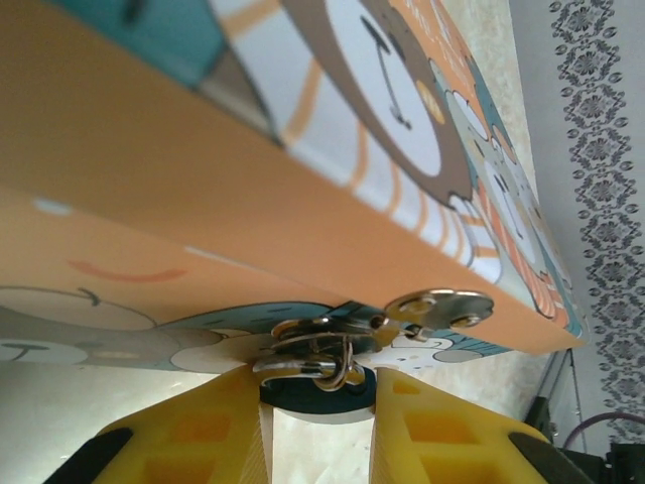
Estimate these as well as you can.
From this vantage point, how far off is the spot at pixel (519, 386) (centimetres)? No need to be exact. 41 centimetres
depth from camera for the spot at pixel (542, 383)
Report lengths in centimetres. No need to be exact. 48 centimetres
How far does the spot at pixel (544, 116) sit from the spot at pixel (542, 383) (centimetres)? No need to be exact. 38 centimetres
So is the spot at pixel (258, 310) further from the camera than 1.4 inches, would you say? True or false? True
